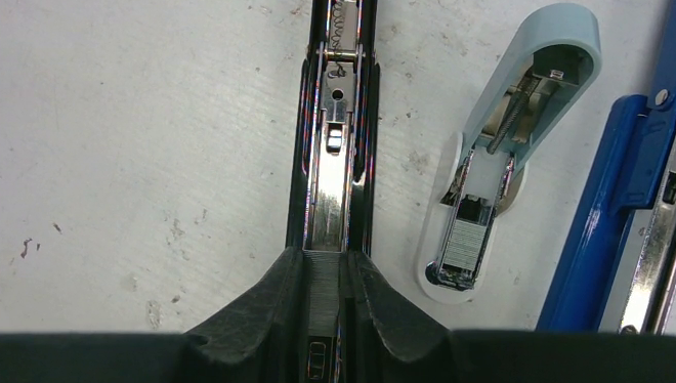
> Where along the depth axis is point (242,157), counting from the camera?
18.7 cm.
> Range to point (529,114)?
14.2 cm.
> Note to self: check how much farther point (589,30) is from the camera than point (395,333).
4.0 cm.
> Tell me the distance from the viewpoint to point (428,54).
18.7 cm.
> how far away is point (487,108) from the camera in this shot
14.3 cm.
